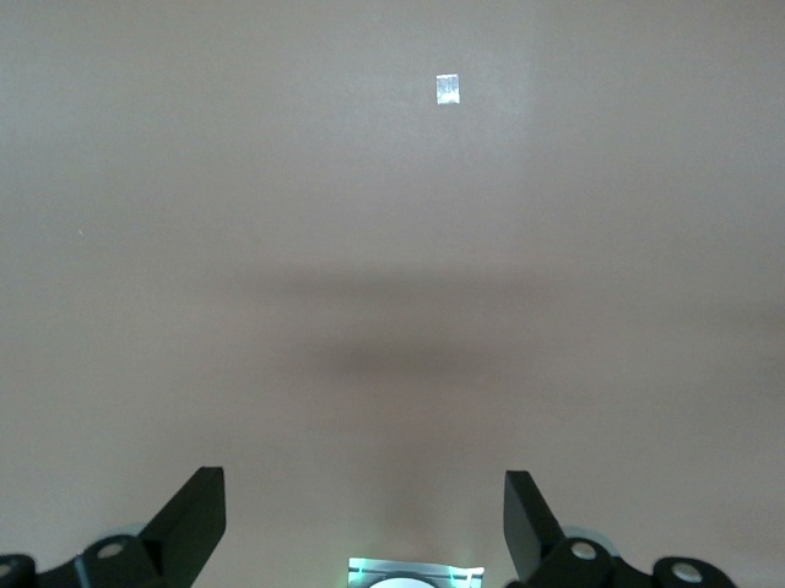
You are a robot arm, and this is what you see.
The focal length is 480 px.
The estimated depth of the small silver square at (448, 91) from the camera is 53 cm.
